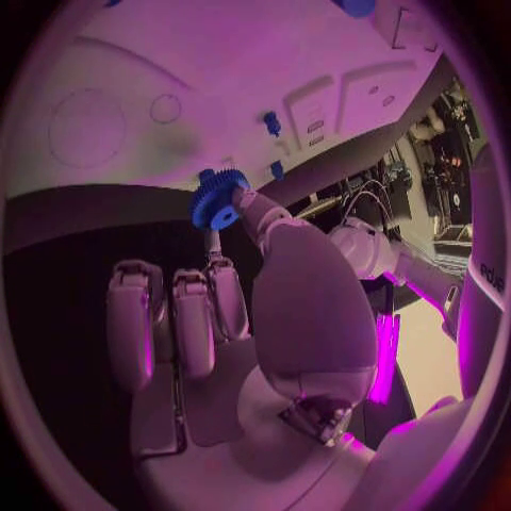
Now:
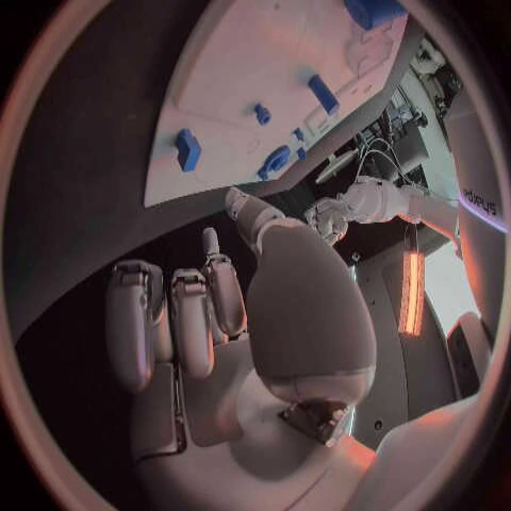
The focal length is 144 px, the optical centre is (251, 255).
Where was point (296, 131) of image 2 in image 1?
[270, 117]
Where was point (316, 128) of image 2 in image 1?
[305, 130]
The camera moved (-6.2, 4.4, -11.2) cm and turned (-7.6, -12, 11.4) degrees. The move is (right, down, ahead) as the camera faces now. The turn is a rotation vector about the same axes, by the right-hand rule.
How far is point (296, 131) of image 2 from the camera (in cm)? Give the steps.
Same point in image 1: (270, 117)
Lens distortion: too large to triangulate
Depth ~ 21.4 cm
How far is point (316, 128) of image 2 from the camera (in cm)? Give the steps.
Same point in image 1: (305, 130)
Lens distortion: too large to triangulate
Depth ~ 23.1 cm
